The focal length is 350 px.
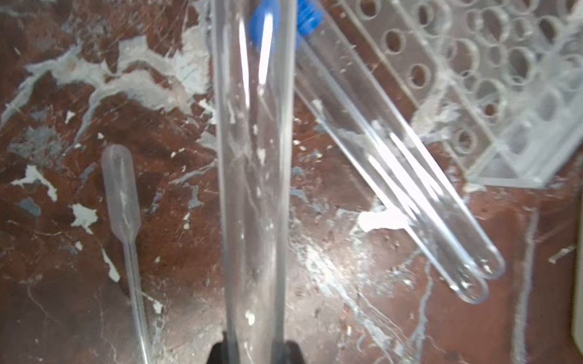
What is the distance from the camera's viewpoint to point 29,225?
0.130m

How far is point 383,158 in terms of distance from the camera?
0.561 ft

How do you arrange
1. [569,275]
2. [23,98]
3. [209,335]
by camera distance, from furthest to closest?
[569,275]
[209,335]
[23,98]

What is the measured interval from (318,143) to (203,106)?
54 millimetres

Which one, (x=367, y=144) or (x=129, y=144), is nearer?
(x=129, y=144)

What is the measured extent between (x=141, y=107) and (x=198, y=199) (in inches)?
1.71

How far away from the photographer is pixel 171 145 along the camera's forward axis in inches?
5.64

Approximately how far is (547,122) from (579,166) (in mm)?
69

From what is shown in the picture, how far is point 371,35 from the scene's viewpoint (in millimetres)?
165

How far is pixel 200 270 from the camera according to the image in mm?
149

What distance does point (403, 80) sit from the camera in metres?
0.171

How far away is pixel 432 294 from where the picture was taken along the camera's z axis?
0.182 meters

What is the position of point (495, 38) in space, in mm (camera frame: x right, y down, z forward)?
(101, -68, 182)

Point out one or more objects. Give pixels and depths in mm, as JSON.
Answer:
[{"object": "blue cap", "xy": [307, 9], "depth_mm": 143}]

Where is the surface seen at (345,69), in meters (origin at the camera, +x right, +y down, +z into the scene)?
(0.024, -0.049, 0.163)

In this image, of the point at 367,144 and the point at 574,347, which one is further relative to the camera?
the point at 574,347

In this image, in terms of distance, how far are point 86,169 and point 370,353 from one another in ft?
0.493

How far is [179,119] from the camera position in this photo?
5.66 inches
